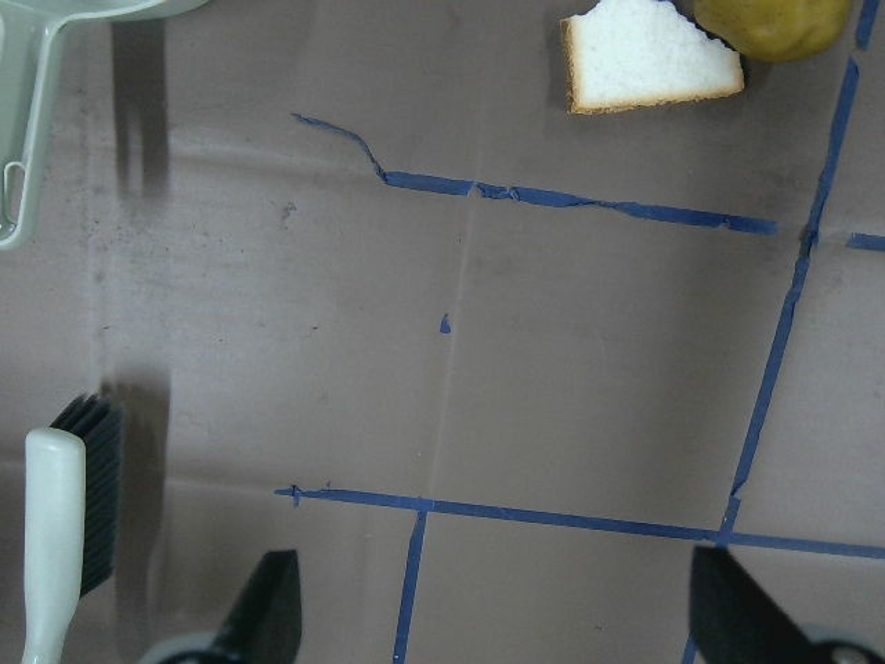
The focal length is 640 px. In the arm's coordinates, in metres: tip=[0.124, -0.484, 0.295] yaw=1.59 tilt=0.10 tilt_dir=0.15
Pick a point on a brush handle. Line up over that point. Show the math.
Brush handle: at (53, 453)
Spot straight below the gripper: (457, 325)
Error right in the picture: about -0.263 m
Error up in the picture: about -0.067 m
Picture right, in the arm's axes = (cos(yaw), sin(yaw)) = (cos(1.59), sin(1.59)) = (-0.019, 1.000)
Picture up, in the arm's axes = (-sin(yaw), cos(yaw)) = (-1.000, -0.019)
Move = error right * picture right + error up * picture up = -0.263 * (-0.019, 1.000) + (-0.067) * (-1.000, -0.019) = (0.072, -0.262) m
New position = tip + move = (0.124, -0.484) + (0.072, -0.262) = (0.196, -0.746) m
Distance to move = sqrt(0.072^2 + (-0.262)^2) = 0.272 m
Lined up already (within 0.02 m)? 0.272 >= 0.02, so no
